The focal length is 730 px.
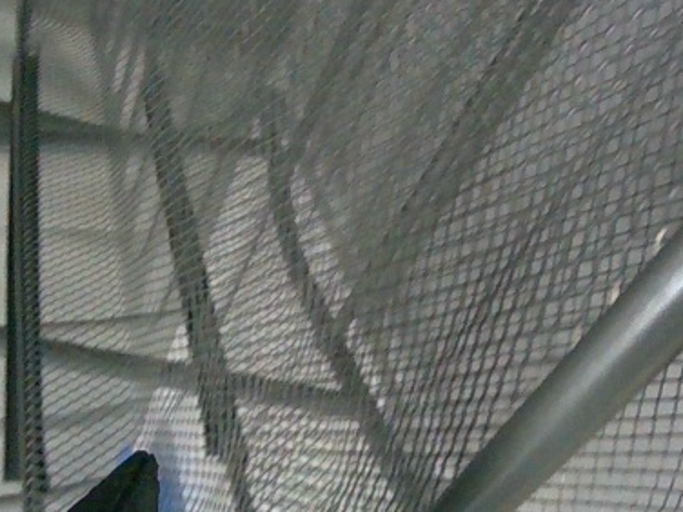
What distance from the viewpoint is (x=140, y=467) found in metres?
0.093

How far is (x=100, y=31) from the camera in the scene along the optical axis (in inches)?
13.91

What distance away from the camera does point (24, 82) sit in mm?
321

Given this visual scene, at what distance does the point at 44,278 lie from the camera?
238mm

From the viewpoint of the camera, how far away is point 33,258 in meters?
0.243

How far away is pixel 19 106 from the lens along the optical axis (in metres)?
0.309
